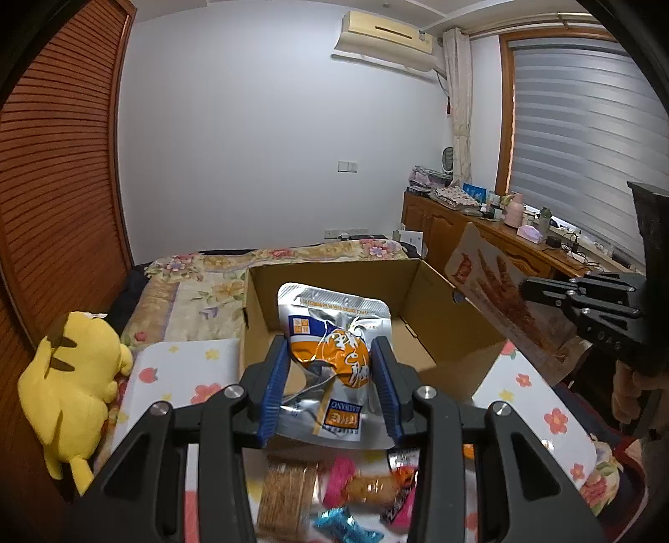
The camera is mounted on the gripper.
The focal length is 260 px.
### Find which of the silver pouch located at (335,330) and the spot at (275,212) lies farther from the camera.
The spot at (275,212)

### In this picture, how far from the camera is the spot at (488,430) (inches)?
About 2.2 inches

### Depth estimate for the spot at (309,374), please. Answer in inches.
About 4.1 inches

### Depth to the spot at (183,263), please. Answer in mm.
About 1148 millimeters

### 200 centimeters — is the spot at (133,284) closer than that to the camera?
Yes

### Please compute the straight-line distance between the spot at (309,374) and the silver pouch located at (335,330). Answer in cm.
About 2.5 centimeters

